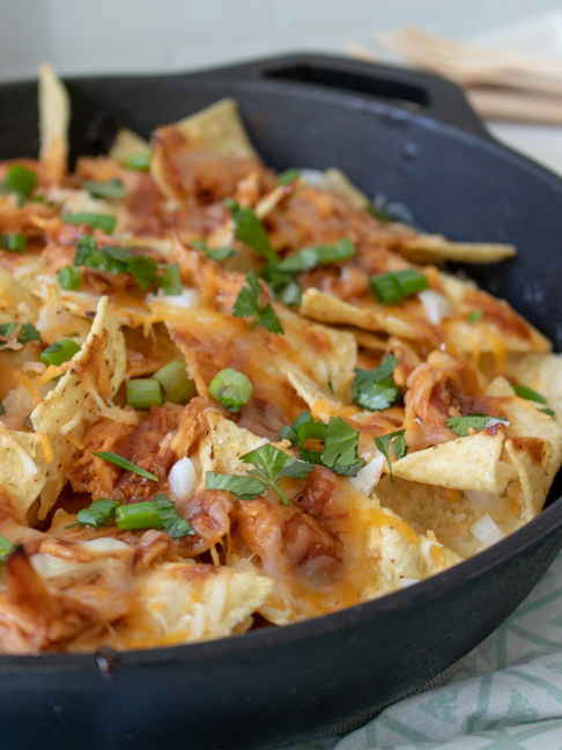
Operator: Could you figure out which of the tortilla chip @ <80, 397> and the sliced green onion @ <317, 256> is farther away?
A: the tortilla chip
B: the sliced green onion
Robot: B
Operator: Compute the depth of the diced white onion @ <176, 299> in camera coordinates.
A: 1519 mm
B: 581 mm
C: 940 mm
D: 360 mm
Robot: D
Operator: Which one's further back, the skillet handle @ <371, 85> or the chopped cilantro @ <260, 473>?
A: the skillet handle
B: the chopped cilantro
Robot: A
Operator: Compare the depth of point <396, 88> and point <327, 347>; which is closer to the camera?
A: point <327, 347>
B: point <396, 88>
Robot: A
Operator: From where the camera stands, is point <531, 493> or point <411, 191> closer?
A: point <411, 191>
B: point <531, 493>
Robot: B
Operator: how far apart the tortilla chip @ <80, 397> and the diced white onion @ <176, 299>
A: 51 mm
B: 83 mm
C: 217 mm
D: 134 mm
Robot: A
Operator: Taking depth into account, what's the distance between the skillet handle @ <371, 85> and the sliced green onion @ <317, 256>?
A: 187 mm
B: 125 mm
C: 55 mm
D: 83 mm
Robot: B
